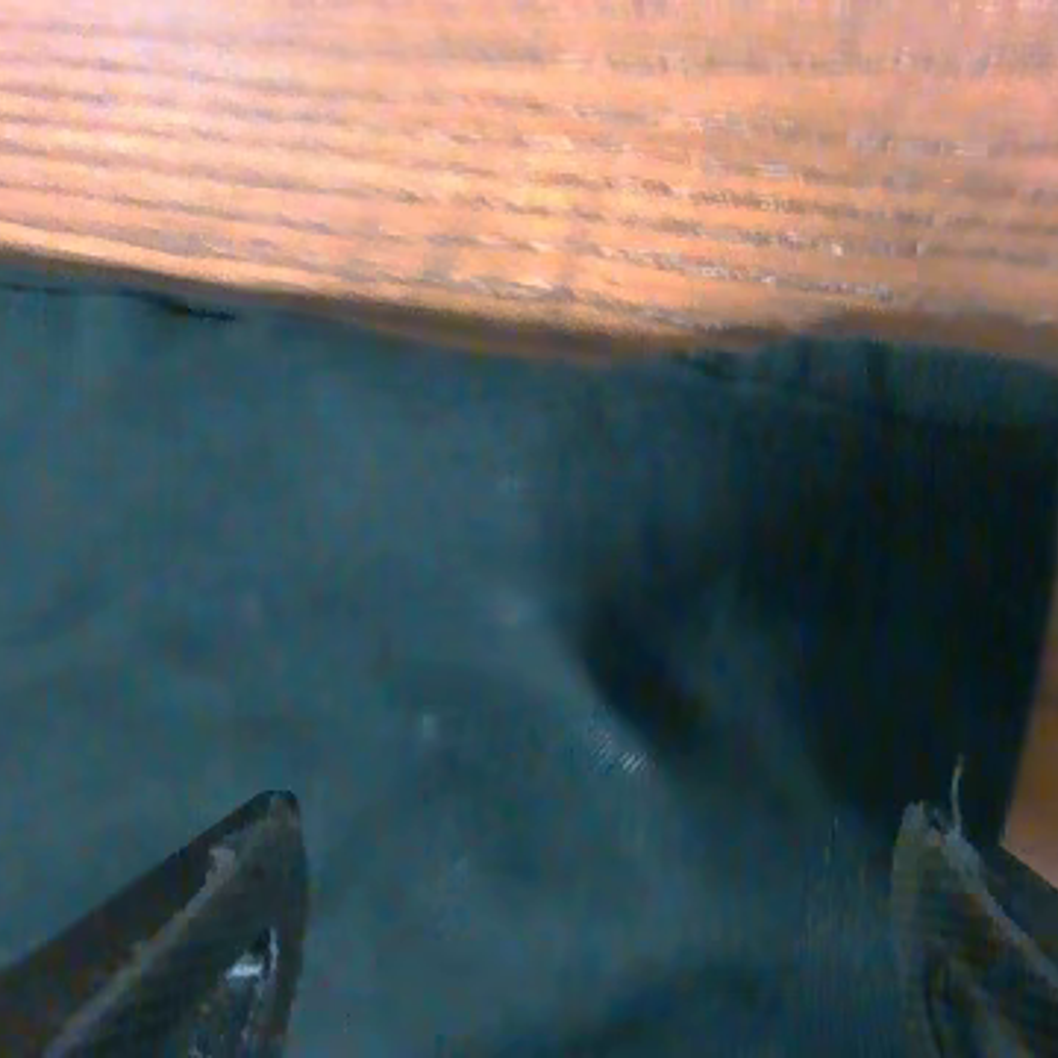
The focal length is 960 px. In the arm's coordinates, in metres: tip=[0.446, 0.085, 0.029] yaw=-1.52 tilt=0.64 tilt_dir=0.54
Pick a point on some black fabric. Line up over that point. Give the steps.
Black fabric: at (145, 553)
Spot straight below the gripper: (698, 812)
Offset right in the picture: about -0.102 m
Offset up in the picture: about 0.039 m
Picture right, in the arm's axes = (cos(yaw), sin(yaw)) = (cos(-1.52), sin(-1.52)) = (0.051, -0.999)
Picture up, in the arm's axes = (-sin(yaw), cos(yaw)) = (0.999, 0.051)
Move = offset right * picture right + offset up * picture up = -0.102 * (0.051, -0.999) + 0.039 * (0.999, 0.051) = (0.034, 0.104) m
Goal = tip + move = (0.446, 0.085) + (0.034, 0.104) = (0.480, 0.189) m
Distance to move = sqrt(0.034^2 + 0.104^2) = 0.109 m
Lined up before moving (within 0.02 m)? 0.109 >= 0.02, so no
